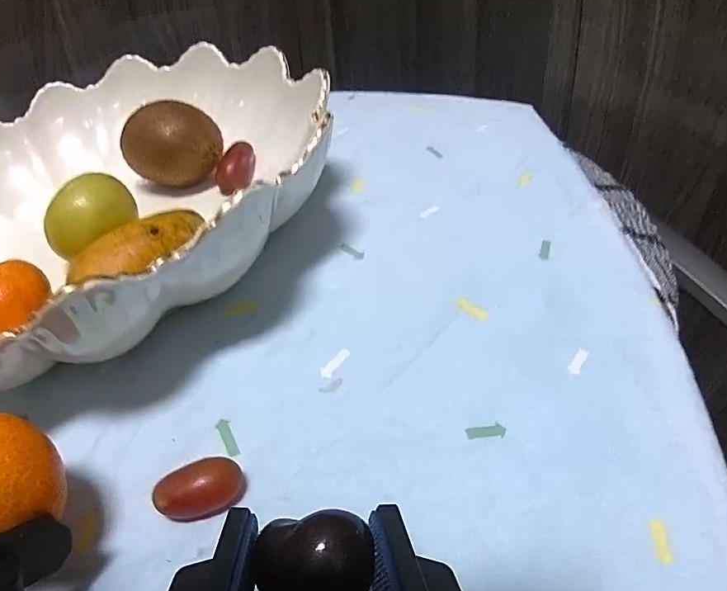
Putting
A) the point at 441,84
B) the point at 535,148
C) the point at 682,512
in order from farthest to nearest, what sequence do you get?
the point at 441,84 → the point at 535,148 → the point at 682,512

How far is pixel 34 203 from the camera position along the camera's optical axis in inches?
11.61

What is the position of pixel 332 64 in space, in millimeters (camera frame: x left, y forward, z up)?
(35, 666, 327)

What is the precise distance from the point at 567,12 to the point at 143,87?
1.052 feet

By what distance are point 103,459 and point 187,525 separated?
4.6 centimetres

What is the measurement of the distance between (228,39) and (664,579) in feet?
2.151

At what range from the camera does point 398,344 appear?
0.197m

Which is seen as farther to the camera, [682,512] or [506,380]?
[506,380]

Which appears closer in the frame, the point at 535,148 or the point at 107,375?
the point at 107,375

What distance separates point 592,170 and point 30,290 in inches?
13.04

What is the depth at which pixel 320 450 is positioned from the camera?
0.536 feet

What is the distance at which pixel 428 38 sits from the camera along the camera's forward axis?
1.590 ft

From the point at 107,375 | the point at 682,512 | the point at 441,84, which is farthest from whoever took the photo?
the point at 441,84

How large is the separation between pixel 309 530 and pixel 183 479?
6.3cm

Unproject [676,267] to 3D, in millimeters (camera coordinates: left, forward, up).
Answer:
(-245, 345, 32)

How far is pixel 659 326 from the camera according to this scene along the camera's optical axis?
0.193 metres

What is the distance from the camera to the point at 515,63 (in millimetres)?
408

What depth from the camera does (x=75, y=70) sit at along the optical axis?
0.477 metres

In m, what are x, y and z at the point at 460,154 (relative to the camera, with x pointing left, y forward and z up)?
(-0.062, 0.312, 0.090)

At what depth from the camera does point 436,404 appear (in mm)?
175

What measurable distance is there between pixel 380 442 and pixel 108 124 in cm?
30.0

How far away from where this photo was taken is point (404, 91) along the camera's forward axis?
0.564 m

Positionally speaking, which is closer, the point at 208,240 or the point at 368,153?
the point at 208,240
